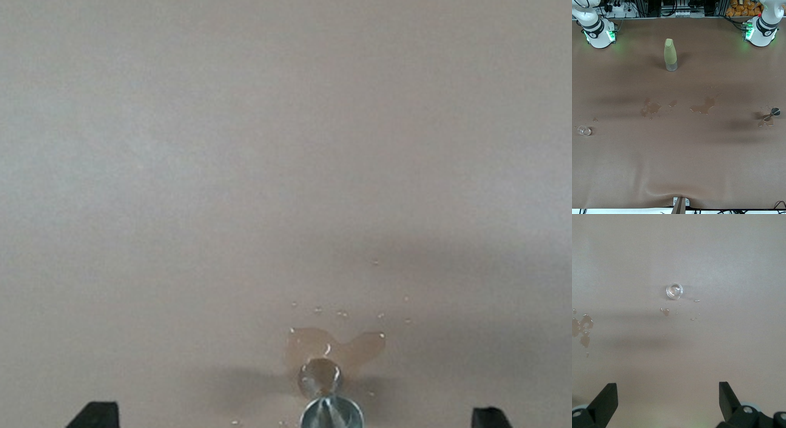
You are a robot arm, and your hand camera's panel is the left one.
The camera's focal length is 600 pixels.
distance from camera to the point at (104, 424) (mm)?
145 mm

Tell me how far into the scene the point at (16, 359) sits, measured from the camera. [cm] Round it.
56 cm

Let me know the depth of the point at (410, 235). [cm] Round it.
56 cm

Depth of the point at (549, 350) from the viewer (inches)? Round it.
22 in

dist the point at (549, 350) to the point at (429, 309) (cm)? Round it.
13 cm

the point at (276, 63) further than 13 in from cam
yes

